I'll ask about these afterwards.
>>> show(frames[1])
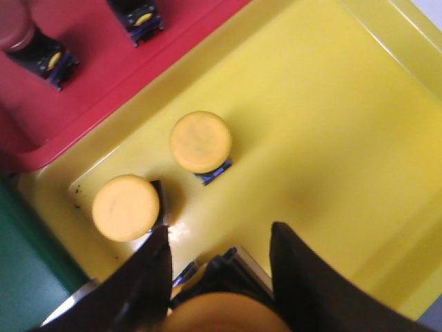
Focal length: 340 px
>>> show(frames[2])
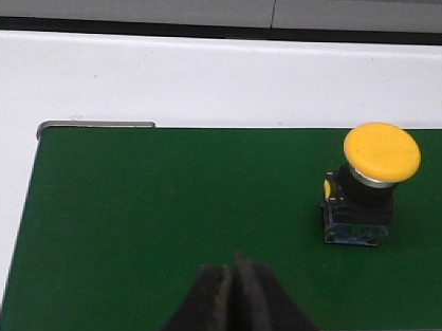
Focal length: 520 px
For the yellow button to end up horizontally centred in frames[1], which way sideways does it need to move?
right
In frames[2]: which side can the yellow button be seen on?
right
